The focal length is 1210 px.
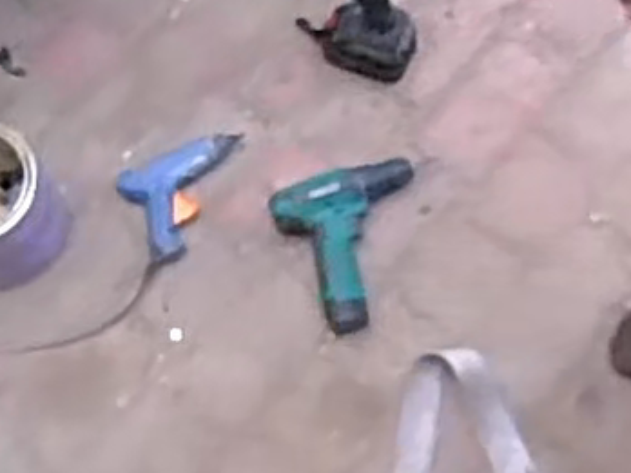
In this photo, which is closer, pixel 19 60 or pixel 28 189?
pixel 28 189

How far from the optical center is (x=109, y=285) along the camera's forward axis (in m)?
1.537

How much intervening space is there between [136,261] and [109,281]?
4.3 cm

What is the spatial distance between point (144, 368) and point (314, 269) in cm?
24.3

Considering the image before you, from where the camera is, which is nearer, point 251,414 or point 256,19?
point 251,414

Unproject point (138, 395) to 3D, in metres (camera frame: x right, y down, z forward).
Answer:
(-0.215, 0.194, 1.490)

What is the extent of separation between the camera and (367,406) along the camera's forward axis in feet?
4.782

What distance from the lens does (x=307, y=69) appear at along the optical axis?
1.601m

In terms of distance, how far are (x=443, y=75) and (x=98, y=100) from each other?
0.462 m

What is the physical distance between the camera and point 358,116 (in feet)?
5.163

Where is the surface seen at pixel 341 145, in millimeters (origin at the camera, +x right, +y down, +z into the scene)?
(34, -117, 1564)

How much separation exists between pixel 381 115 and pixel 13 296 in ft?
1.707

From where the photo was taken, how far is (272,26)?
1.672 metres

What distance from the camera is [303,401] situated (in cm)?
147.2

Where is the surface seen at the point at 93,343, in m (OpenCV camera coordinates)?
(-0.276, 0.133, 1.517)

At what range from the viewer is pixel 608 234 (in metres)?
1.511

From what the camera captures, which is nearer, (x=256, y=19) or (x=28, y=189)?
(x=28, y=189)

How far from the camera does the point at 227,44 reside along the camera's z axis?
1670mm

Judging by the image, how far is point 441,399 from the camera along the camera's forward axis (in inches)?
56.74

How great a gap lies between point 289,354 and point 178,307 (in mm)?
152

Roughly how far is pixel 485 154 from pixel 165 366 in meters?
0.481
